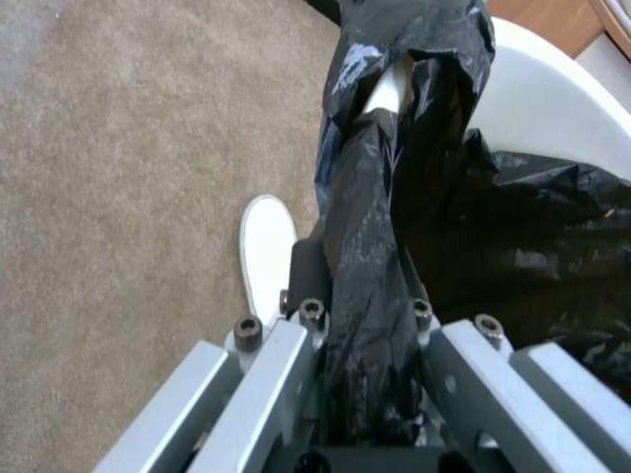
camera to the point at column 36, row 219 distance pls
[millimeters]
about 424 millimeters
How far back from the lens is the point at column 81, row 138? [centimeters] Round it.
about 49 centimeters
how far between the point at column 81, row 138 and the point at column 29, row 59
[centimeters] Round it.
about 12 centimeters
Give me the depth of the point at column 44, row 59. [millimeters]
about 497 millimeters
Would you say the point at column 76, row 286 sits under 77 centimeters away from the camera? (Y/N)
Y
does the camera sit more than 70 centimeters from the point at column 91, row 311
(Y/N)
N
